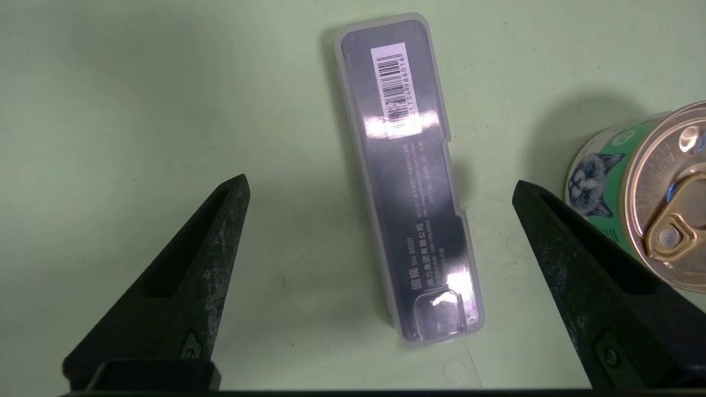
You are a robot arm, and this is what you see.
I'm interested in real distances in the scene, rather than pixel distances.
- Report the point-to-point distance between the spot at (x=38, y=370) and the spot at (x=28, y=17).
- 5.5 inches
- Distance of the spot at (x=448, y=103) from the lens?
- 5.8 inches
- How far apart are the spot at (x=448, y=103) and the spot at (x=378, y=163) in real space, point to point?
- 1.7 inches
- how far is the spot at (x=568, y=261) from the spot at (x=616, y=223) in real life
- 2.0 inches
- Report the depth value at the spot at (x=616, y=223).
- 4.9 inches
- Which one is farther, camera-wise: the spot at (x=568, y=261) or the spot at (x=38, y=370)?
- the spot at (x=38, y=370)
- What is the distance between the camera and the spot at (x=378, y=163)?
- 5.2 inches
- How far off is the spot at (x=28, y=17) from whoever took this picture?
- 5.3 inches
